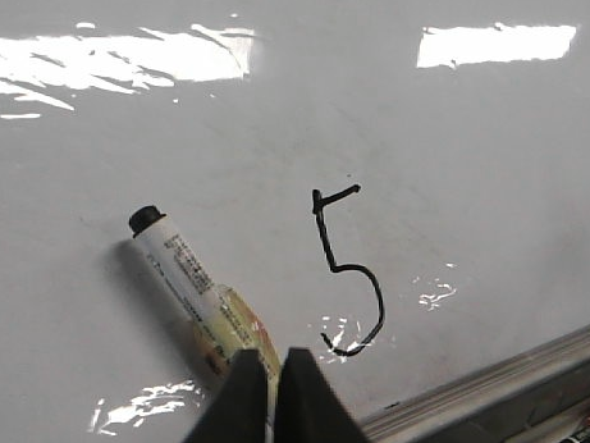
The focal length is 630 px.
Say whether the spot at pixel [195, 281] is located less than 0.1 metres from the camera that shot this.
no
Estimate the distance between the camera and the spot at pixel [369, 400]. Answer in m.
0.299
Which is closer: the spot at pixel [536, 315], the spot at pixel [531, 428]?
spot at pixel [536, 315]
